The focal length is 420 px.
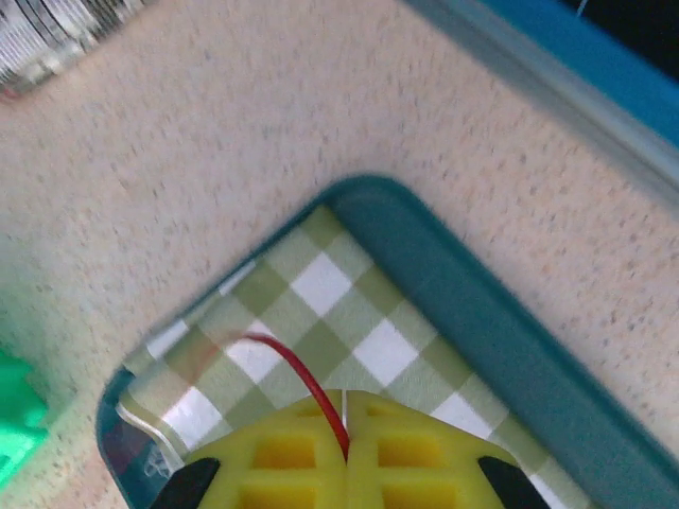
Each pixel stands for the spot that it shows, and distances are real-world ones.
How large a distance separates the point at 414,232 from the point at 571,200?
0.09 metres

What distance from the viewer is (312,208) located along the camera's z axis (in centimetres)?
23.0

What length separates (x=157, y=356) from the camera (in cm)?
22.3

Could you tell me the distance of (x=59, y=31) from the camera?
277mm

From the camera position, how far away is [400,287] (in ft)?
0.71

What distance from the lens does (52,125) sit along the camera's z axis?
29.5 centimetres

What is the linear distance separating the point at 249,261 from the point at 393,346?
0.293 feet

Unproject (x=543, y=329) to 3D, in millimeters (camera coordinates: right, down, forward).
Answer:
(100, 35, 204)

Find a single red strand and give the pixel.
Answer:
(292,358)

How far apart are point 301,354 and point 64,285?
0.555 feet

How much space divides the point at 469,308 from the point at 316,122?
0.467 ft

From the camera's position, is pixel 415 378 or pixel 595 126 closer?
pixel 415 378

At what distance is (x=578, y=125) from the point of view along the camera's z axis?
0.757 feet

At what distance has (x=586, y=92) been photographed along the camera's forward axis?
236mm

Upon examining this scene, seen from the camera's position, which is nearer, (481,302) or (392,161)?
(481,302)

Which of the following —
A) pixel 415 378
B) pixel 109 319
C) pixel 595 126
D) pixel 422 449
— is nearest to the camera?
pixel 422 449

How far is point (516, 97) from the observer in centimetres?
23.9

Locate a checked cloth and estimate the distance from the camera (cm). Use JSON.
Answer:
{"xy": [318, 286], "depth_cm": 21.9}

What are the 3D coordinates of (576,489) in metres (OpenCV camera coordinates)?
(0.106, 0.104, 0.184)
